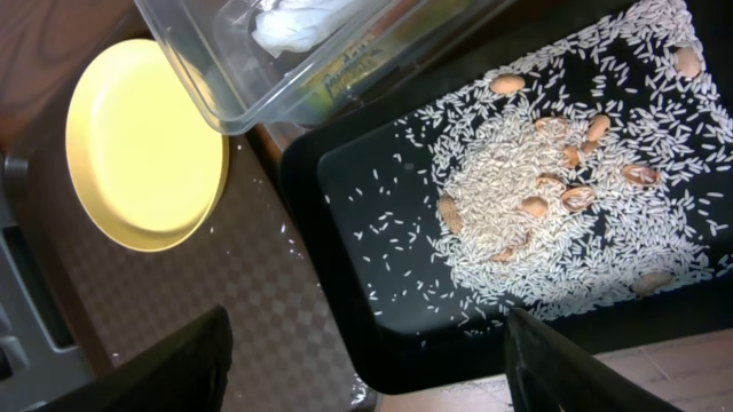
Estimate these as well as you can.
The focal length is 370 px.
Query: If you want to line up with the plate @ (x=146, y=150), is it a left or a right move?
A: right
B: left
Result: B
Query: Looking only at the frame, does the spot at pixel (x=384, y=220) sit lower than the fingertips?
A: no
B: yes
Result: A
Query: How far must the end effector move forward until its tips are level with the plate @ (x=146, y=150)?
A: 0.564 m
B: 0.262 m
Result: B
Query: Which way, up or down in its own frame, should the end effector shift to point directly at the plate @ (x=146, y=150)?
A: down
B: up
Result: A
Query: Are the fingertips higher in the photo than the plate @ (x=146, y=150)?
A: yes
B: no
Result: B
